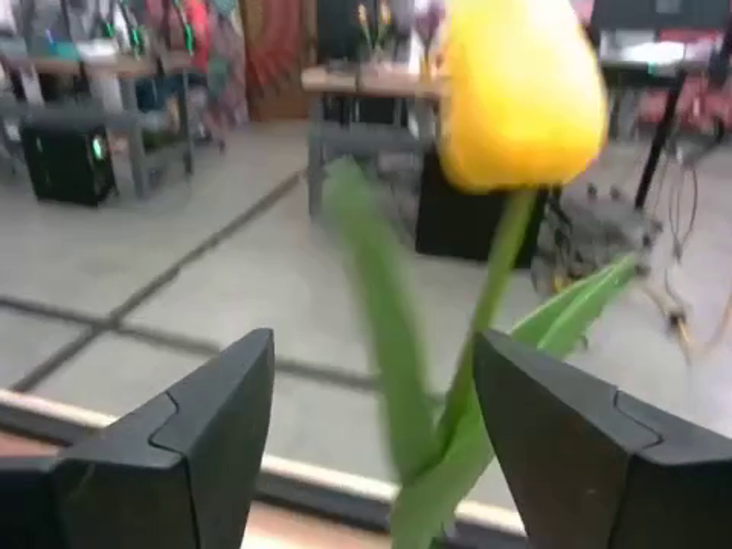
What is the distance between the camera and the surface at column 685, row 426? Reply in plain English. Along the camera's viewing axis, the surface at column 685, row 426 is 0.2 feet out.
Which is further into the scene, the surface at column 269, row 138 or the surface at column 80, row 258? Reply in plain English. Between the surface at column 269, row 138 and the surface at column 80, row 258, the one lying at greater depth is the surface at column 269, row 138.
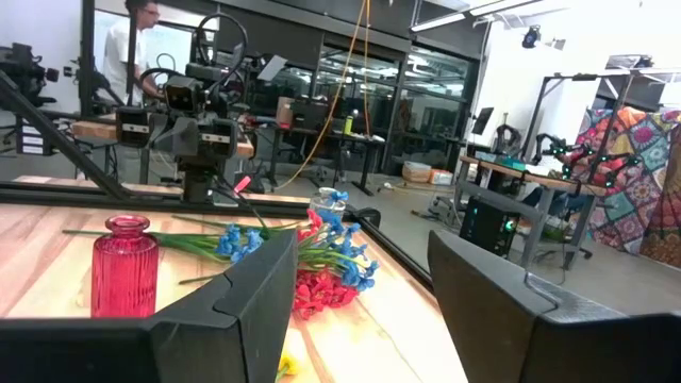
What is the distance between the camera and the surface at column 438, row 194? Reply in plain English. Along the camera's viewing axis, the surface at column 438, row 194 is 17.7 feet out.
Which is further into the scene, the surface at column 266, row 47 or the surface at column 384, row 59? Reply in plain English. Between the surface at column 266, row 47 and the surface at column 384, row 59, the one lying at greater depth is the surface at column 384, row 59.
